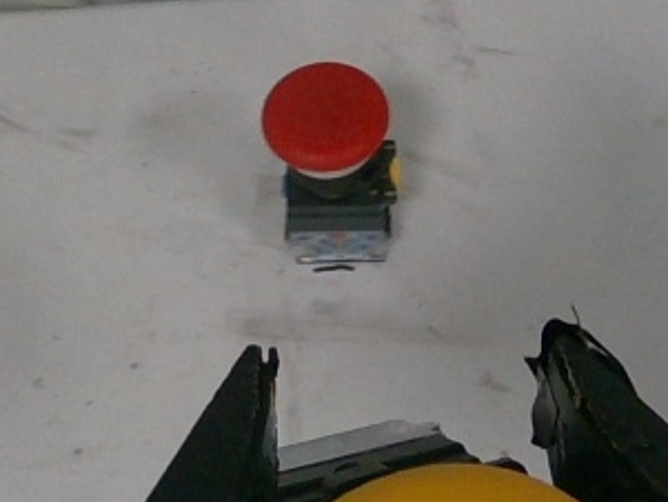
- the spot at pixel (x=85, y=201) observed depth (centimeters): 33.9
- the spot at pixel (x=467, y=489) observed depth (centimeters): 7.6
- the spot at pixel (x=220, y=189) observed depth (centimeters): 33.6
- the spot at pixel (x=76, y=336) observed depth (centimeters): 31.5
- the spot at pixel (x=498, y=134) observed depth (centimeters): 33.9
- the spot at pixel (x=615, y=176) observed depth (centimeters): 32.8
